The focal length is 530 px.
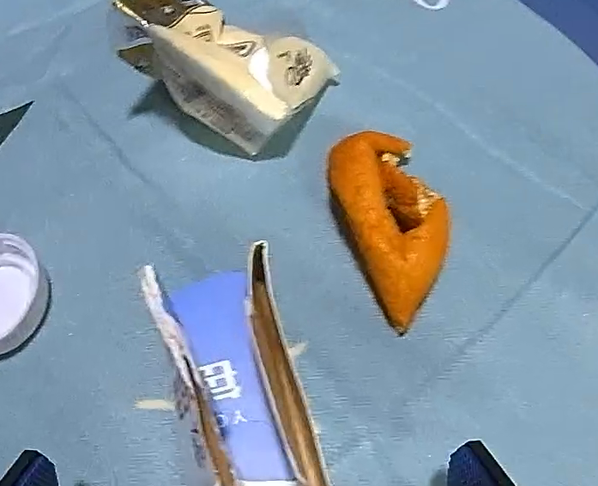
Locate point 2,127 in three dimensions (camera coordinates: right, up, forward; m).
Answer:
(-0.127, 0.054, 0.200)

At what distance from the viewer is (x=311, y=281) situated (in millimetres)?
159

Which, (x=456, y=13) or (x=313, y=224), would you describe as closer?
(x=313, y=224)

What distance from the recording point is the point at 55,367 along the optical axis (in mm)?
143

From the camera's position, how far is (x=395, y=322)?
149 millimetres

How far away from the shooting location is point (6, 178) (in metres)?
0.184

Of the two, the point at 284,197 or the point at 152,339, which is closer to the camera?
the point at 152,339

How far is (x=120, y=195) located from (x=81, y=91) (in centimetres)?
6.6

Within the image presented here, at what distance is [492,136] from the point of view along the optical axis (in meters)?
0.193

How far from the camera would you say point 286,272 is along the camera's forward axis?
0.527 ft

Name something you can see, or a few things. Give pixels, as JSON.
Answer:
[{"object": "torn carton", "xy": [253, 410]}]

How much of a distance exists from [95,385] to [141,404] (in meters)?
0.016

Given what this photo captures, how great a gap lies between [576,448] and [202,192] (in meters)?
0.145

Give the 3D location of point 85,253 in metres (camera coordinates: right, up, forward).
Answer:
(-0.070, -0.003, 0.165)

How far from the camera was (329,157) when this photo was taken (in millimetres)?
169

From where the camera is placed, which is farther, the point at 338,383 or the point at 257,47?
the point at 257,47

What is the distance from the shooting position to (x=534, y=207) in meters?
0.176

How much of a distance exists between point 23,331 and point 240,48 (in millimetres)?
126
